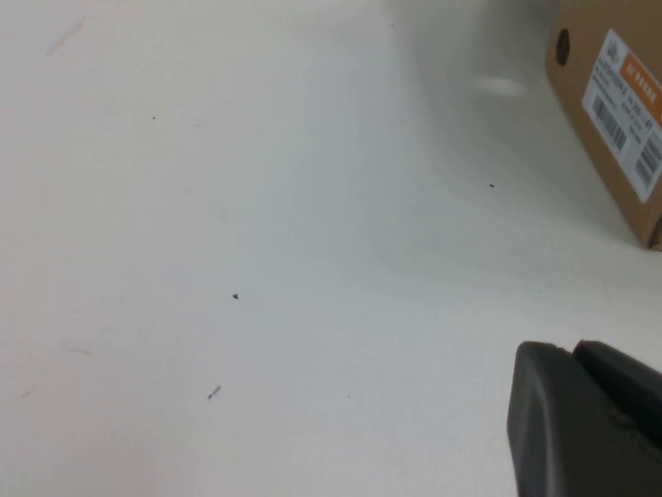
Give me the range from the camera to the point at column 248, row 392. Roughly is fine.

244 mm.

From this vantage point, how far off is the point at column 398, row 257? Roughly is fine.

310 mm.

Find the distance between the point at column 220, row 191 and the camera. Roughly is fine.

336 mm.

